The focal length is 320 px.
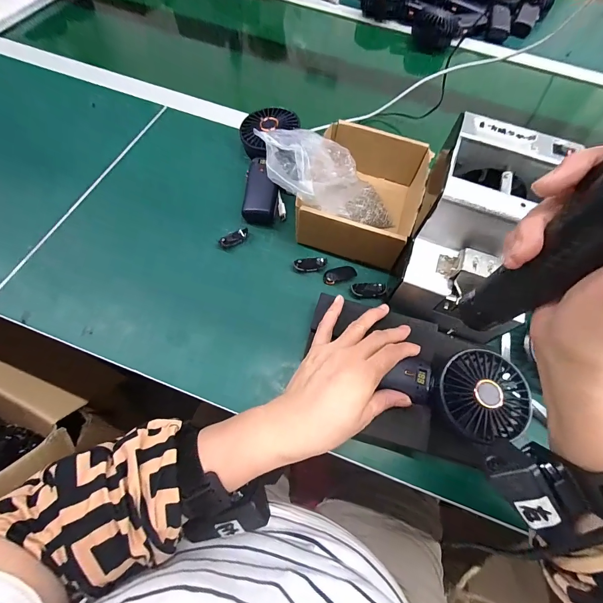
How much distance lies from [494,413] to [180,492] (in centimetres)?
28.4

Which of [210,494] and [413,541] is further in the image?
[413,541]

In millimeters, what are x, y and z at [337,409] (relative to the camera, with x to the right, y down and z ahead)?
(30, 90, 266)

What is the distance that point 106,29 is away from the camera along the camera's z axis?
809 millimetres

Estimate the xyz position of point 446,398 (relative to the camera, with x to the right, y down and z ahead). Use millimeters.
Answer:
(137, 92, 300)

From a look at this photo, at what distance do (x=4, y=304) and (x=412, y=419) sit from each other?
486 millimetres

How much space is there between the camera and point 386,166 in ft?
1.503

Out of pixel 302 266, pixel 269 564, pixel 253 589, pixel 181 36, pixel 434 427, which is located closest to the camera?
pixel 253 589

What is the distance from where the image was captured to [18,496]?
9.58 inches

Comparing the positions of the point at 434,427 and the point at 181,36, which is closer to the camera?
the point at 434,427

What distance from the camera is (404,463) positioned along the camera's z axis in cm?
32.6

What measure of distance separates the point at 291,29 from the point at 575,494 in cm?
113.0

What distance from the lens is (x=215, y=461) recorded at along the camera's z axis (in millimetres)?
250

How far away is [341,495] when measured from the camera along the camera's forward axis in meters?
0.531

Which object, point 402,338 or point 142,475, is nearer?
point 142,475

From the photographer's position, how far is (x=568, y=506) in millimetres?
205

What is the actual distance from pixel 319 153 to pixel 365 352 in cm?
24.1

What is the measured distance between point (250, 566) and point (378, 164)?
48.3cm

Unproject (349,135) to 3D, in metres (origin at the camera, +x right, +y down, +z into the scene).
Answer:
(0.066, -0.231, 0.443)

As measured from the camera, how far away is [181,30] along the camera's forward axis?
0.919m

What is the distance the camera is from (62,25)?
0.730 m

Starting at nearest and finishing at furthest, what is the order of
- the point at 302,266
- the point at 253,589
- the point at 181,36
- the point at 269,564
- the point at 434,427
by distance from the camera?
the point at 253,589
the point at 269,564
the point at 434,427
the point at 302,266
the point at 181,36

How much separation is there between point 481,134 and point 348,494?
21.31 inches
